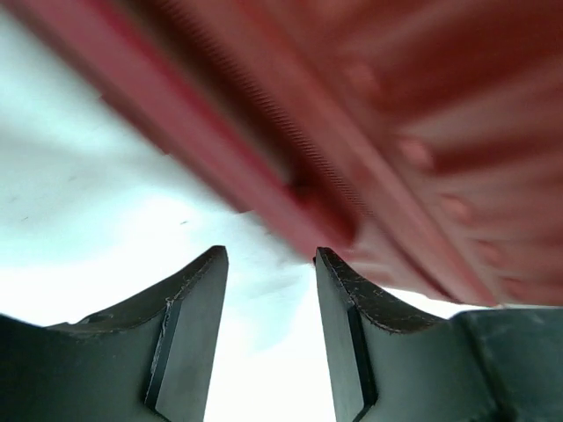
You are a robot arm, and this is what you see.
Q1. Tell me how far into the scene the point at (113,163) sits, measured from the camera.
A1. Looks like 0.187m.

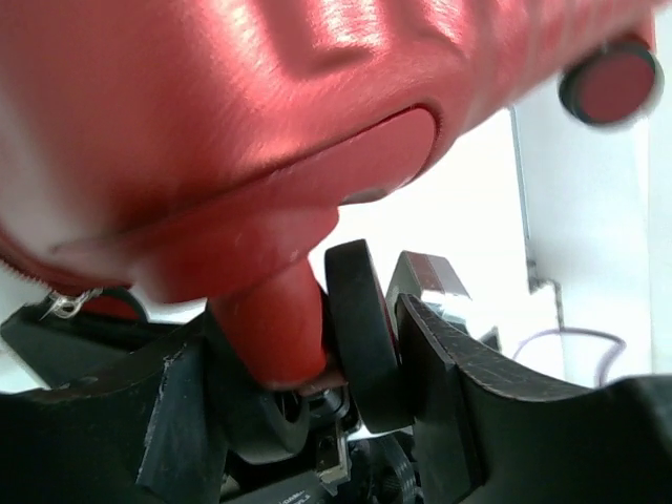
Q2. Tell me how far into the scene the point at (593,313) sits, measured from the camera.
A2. Looks like 0.690m.

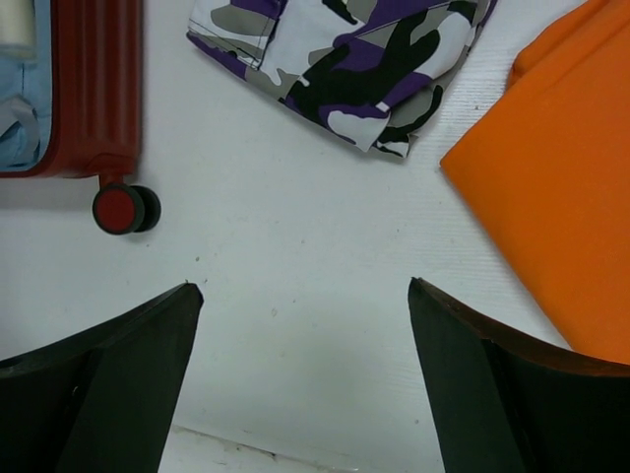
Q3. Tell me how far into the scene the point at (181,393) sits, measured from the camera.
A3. Looks like 0.461m.

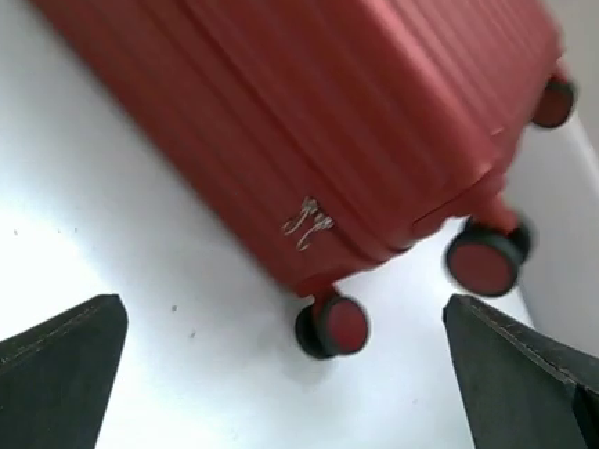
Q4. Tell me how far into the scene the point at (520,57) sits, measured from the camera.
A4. Looks like 0.468m.

